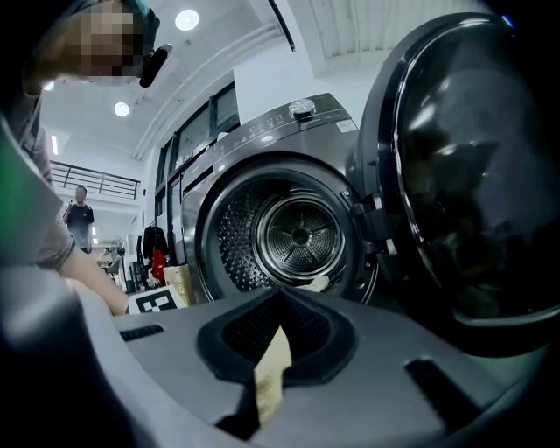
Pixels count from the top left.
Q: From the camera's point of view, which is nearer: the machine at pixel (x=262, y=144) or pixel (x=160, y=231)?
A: The machine at pixel (x=262, y=144)
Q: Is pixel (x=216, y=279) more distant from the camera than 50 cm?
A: No
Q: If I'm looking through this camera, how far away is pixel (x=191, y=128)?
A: Roughly 113.3 in
